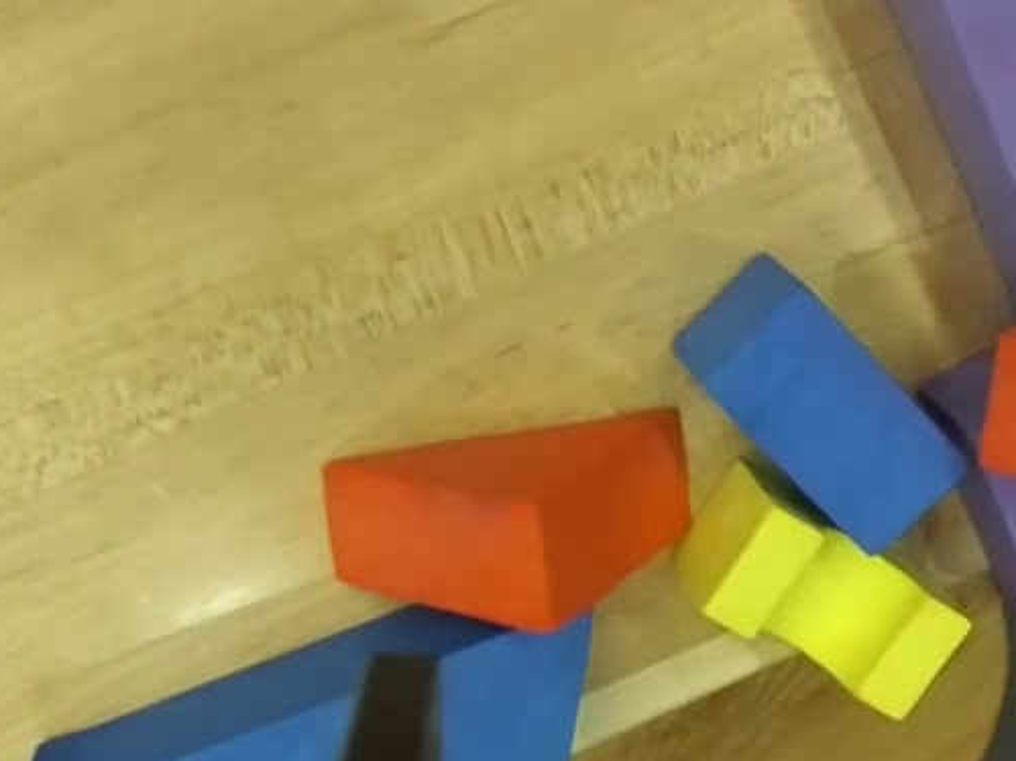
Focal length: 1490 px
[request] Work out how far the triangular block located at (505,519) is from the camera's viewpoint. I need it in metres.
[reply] roughly 0.384 metres
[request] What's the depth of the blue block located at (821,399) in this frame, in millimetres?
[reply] roughly 389 millimetres
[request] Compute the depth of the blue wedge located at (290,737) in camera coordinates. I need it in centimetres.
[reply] roughly 40.8 centimetres
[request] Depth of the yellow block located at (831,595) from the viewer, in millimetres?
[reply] roughly 423 millimetres
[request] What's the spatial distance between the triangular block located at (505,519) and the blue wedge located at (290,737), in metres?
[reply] roughly 0.087 metres
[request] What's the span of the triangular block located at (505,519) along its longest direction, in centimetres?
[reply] roughly 10.3 centimetres
